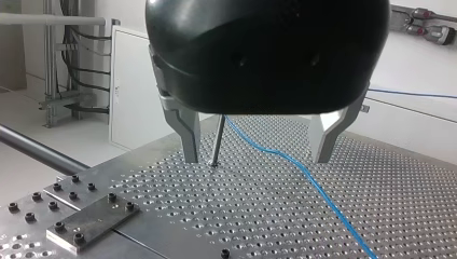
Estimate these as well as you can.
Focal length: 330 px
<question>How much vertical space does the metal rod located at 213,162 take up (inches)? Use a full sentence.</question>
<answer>As it sits, the metal rod located at 213,162 is 3.4 inches tall.</answer>
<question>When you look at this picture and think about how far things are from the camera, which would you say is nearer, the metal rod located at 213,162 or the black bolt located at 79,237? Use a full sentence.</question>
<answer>Of the metal rod located at 213,162 and the black bolt located at 79,237, the camera is closer to the black bolt.</answer>
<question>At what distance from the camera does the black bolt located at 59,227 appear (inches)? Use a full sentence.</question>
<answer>The black bolt located at 59,227 is at a depth of 14.4 inches.</answer>
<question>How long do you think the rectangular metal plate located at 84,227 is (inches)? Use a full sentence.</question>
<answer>Taking its longest dimension, the rectangular metal plate located at 84,227 measures about 3.8 inches.</answer>
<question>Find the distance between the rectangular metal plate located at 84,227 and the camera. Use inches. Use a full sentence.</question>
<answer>Relative to the camera, the rectangular metal plate located at 84,227 sits at a depth of 14.9 inches.</answer>
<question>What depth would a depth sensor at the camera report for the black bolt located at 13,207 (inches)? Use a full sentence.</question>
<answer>The black bolt located at 13,207 has a depth from the camera of 15.2 inches.</answer>
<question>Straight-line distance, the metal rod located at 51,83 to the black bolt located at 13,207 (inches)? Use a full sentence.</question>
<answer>From the metal rod located at 51,83 to the black bolt located at 13,207 it is 73.9 inches.</answer>
